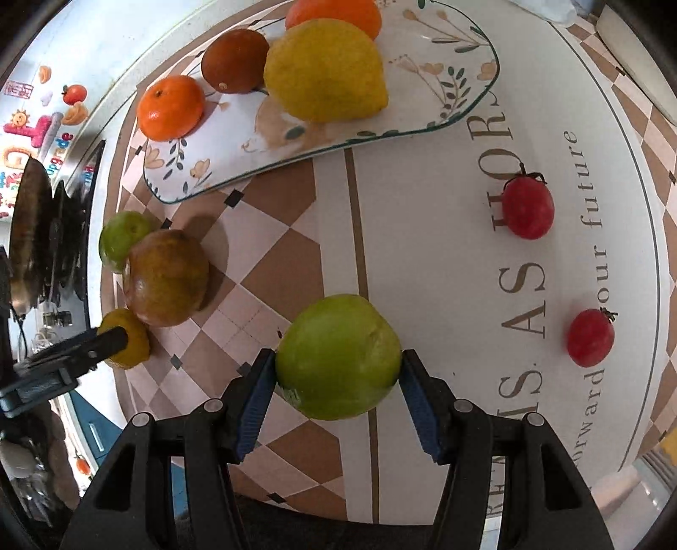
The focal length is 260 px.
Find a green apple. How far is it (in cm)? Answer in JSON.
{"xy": [339, 356], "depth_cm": 9.0}
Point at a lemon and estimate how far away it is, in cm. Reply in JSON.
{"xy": [323, 71], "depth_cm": 8.6}
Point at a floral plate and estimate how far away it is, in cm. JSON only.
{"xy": [440, 79], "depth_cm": 11.3}
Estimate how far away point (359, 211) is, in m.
0.142
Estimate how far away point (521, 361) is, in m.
0.115
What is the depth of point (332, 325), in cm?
9.5
